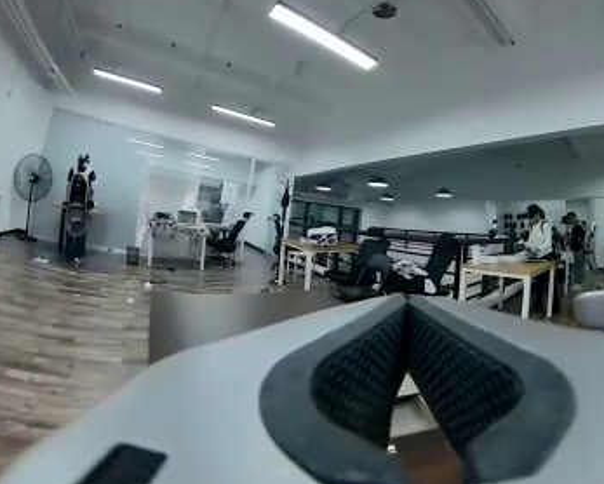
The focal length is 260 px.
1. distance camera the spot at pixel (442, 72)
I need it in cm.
254.9 cm
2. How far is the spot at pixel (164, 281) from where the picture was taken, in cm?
390.1 cm
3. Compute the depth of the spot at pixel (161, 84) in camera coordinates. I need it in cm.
466.9 cm
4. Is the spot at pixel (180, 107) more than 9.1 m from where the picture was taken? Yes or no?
no
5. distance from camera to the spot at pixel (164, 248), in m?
5.110 m
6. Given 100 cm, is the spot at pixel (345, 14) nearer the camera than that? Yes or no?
no
